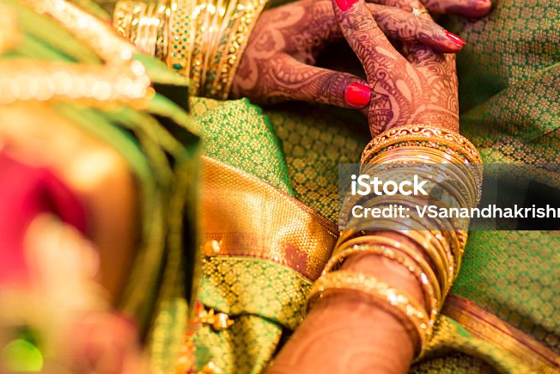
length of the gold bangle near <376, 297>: 6.5 cm
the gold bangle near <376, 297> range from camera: 47.0 cm
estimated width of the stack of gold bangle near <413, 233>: 7.1 cm
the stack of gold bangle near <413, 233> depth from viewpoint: 49.2 cm
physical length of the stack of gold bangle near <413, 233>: 10.9 cm
